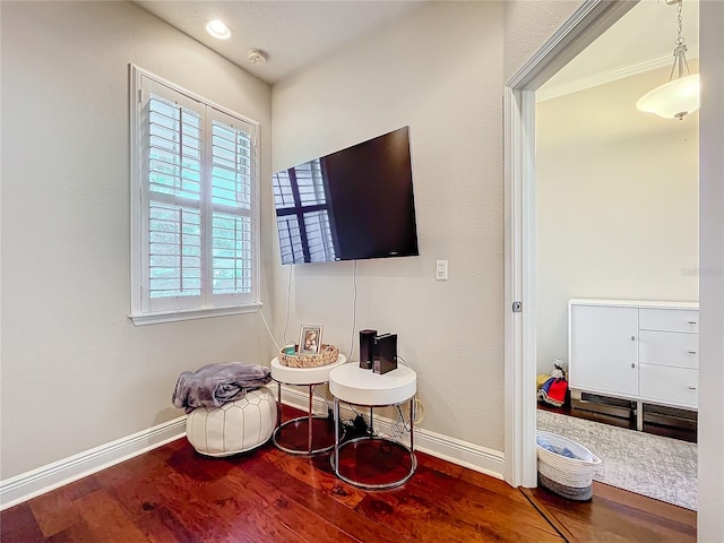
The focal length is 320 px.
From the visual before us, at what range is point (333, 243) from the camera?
2.18m

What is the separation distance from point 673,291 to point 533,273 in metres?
1.38

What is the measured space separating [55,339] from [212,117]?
5.71 feet

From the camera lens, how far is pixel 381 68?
2.14 metres

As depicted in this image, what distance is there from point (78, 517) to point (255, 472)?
0.77 m

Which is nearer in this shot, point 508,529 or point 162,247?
point 508,529

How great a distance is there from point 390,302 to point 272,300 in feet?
4.01

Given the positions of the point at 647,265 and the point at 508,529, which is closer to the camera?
the point at 508,529

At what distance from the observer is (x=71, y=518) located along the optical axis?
56.5 inches

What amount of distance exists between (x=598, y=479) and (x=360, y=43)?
3065 millimetres

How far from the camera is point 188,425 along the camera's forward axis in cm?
188

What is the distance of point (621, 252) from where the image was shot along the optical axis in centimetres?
247

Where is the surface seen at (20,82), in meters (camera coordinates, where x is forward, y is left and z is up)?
(1.57, 1.70, 0.94)

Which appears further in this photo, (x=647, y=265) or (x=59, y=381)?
(x=647, y=265)

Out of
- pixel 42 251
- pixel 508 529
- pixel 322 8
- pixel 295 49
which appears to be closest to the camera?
pixel 508 529

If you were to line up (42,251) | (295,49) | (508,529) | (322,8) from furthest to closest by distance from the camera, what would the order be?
(295,49)
(322,8)
(42,251)
(508,529)

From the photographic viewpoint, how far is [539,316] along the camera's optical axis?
291cm

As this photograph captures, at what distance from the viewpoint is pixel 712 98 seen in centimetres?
78

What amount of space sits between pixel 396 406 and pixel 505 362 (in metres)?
0.78

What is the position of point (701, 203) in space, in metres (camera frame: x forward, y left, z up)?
(0.83, -0.90, 0.18)

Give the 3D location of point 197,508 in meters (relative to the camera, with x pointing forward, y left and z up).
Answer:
(1.49, 0.78, -1.12)

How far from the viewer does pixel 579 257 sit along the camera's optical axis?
107 inches

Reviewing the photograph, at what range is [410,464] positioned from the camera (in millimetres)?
1821
